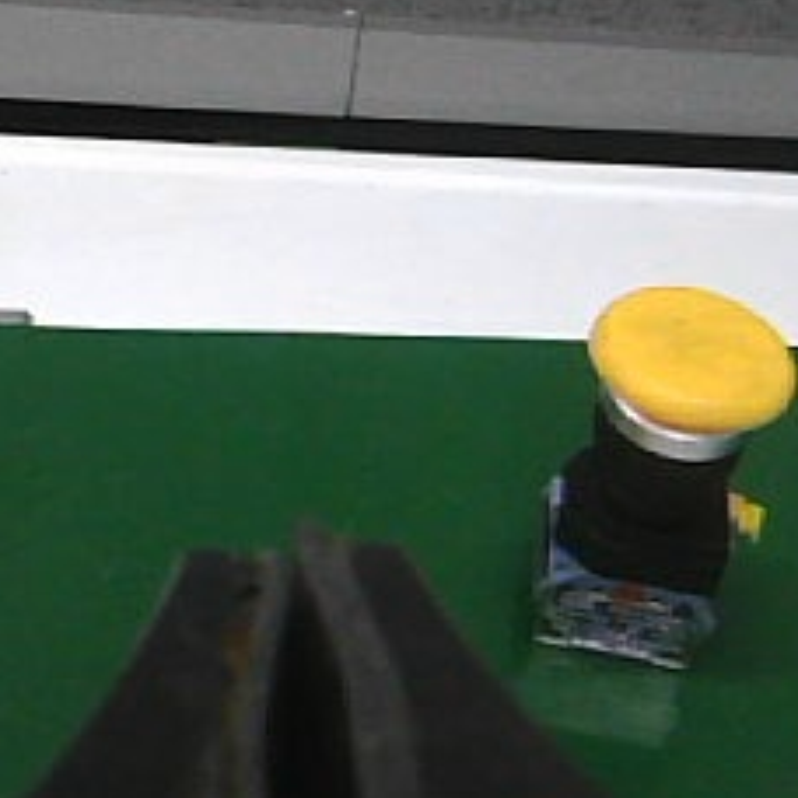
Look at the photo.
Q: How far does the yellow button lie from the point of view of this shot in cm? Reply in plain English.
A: That's 31.5 cm.
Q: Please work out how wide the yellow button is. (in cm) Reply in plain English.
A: The yellow button: about 3.6 cm.
